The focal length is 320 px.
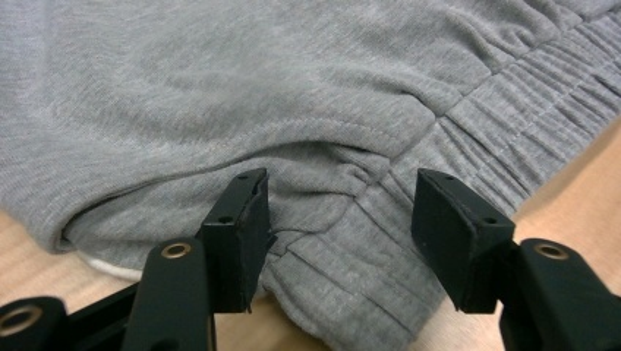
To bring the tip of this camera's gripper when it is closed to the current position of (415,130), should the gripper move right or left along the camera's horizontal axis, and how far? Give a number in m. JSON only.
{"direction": "right", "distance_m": 0.028}

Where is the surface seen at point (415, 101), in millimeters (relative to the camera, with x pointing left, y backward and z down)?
(-41, -125, -29)

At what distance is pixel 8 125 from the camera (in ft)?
0.370

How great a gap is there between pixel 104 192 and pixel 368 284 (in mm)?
82

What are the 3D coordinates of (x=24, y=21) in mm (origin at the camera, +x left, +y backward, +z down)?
(133, -148, -72)

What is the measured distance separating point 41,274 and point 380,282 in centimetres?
9.8

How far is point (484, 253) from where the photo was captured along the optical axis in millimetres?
69

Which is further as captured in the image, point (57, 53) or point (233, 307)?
point (57, 53)

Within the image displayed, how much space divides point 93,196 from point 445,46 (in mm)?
154

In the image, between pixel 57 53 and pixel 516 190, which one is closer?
pixel 516 190

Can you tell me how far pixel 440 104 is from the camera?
125 mm

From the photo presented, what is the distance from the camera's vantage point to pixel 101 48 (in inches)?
5.37

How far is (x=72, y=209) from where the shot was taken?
0.092 meters

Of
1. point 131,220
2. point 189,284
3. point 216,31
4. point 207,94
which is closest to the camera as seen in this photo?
point 189,284

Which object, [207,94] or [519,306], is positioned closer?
[519,306]

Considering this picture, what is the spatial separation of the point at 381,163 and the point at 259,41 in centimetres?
7.9

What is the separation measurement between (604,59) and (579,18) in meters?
0.029

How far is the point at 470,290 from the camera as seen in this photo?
71 mm

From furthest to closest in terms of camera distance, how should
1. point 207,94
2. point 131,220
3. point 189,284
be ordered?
point 207,94 → point 131,220 → point 189,284

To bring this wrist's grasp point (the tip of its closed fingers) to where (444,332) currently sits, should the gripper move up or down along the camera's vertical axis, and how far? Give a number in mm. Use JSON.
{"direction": "down", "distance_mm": 36}

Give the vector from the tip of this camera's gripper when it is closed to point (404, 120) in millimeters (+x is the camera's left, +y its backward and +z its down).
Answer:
(-24, -1, -27)

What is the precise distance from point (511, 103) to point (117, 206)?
0.488ft

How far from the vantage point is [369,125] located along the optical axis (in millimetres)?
111

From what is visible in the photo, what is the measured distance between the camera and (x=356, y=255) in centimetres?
9.3

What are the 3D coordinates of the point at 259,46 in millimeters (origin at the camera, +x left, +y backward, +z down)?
(22, -138, -57)

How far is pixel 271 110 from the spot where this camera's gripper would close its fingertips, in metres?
0.039

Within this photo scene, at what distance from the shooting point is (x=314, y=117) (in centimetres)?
11.2
